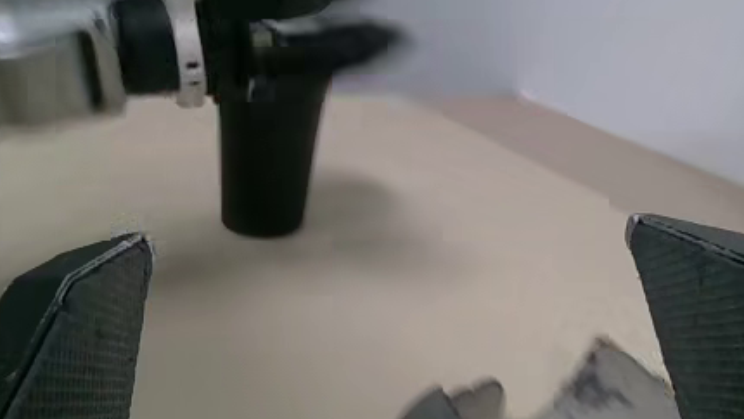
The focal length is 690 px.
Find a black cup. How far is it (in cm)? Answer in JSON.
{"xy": [269, 134], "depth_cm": 42.2}
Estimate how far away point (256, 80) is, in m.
0.371
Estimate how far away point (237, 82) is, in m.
0.363
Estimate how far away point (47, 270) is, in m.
0.077
